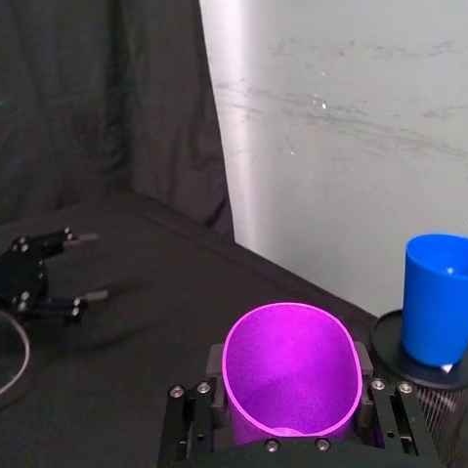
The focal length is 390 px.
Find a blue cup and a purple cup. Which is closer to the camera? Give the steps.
Blue cup: pixel (441, 291), depth ≈ 24.0 cm
Purple cup: pixel (291, 364), depth ≈ 17.2 cm
Compare the depths: 17.2 < 24.0
Closer to the camera: purple cup
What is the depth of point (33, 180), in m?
0.74
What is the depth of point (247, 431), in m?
0.13
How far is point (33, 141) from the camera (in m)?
0.72
